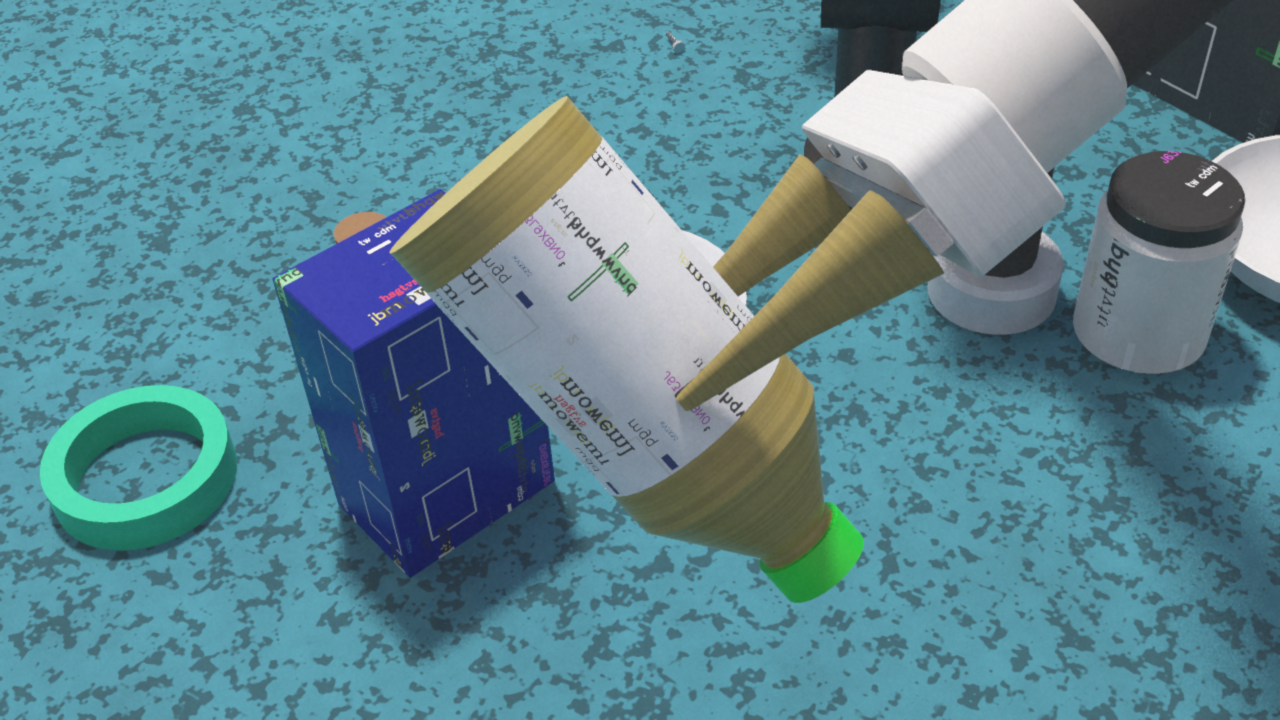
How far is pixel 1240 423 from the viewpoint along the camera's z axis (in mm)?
814

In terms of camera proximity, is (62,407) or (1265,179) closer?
(62,407)

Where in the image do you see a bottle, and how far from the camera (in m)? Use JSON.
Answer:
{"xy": [624, 348], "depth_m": 0.390}

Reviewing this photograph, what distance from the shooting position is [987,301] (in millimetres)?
852

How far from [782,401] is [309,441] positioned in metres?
0.487

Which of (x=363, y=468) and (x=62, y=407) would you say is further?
(x=62, y=407)

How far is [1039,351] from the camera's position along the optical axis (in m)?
0.862

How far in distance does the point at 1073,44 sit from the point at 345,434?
44.0 centimetres

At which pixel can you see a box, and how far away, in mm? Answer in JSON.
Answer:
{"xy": [406, 400], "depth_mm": 686}

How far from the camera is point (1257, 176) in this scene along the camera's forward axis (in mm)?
935

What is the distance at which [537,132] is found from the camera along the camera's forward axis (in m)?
0.382

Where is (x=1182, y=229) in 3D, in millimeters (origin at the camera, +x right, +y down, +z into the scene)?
(287, -69, 768)

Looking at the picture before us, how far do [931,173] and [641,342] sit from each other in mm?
89

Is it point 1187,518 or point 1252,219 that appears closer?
point 1187,518

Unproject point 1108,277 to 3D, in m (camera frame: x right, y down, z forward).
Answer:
(0.262, -0.046, 0.811)

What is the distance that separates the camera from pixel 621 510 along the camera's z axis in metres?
0.788

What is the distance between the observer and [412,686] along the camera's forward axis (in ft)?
2.343

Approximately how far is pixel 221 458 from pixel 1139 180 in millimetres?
526

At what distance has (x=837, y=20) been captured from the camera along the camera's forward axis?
864 millimetres
